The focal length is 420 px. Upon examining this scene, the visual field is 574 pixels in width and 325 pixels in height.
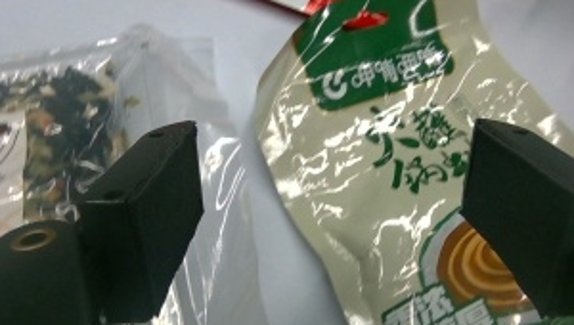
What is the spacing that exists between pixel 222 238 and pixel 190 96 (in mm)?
73

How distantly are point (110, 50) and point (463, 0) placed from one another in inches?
6.95

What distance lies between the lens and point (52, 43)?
0.22 metres

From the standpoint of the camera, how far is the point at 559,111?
19.9cm

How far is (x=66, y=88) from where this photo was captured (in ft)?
0.62

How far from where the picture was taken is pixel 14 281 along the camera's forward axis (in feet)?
0.20

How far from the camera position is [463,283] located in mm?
137

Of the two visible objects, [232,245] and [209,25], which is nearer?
[232,245]

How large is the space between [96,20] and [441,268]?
0.21 metres

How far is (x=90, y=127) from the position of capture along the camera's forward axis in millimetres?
176

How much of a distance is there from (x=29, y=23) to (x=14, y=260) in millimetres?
206

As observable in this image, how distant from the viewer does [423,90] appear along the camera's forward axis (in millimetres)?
194

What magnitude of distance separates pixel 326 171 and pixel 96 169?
3.59 inches

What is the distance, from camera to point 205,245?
160mm

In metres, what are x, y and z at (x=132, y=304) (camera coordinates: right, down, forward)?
(-0.029, 0.027, 0.078)

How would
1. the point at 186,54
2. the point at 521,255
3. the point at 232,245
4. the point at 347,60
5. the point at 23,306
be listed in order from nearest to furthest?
the point at 23,306 < the point at 521,255 < the point at 232,245 < the point at 347,60 < the point at 186,54

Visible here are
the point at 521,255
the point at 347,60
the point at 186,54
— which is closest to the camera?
the point at 521,255

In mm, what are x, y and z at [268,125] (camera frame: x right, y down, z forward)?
(-8, -16, 180)

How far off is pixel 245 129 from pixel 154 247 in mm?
115

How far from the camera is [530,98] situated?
0.20 m

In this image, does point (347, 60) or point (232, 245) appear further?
point (347, 60)

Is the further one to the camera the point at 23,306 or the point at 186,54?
the point at 186,54

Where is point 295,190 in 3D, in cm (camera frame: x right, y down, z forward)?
(0.4, 1.1, 17.2)
